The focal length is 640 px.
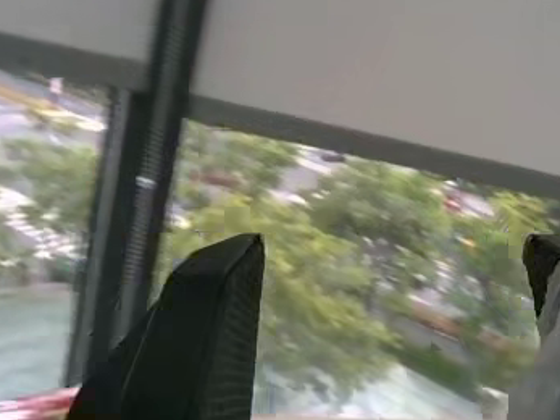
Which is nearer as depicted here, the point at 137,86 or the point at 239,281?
the point at 239,281

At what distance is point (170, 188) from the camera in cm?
70.8

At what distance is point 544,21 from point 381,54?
0.21 metres

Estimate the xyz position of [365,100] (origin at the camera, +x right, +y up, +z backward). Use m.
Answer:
(0.101, 0.128, -0.745)

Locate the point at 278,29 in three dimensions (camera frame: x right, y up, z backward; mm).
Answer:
(-1, 195, -691)

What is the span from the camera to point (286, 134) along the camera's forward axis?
0.74m

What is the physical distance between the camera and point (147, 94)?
0.66 metres

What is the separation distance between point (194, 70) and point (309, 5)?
5.61 inches

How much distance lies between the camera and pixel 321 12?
2.286 feet

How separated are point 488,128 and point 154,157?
0.41 metres

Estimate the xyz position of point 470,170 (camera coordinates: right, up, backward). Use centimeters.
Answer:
(24.5, 5.1, -80.7)

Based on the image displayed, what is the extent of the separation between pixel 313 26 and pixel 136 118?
0.22m

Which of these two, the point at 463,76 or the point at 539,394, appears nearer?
the point at 539,394

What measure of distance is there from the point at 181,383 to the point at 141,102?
2.053 ft

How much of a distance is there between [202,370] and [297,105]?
0.68 metres

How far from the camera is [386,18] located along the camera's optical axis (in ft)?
2.35

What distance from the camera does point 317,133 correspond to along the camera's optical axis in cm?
74.6

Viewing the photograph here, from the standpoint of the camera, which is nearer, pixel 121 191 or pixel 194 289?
pixel 194 289

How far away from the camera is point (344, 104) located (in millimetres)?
741

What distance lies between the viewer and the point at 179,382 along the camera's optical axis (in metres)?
0.06

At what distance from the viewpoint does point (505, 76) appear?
769mm
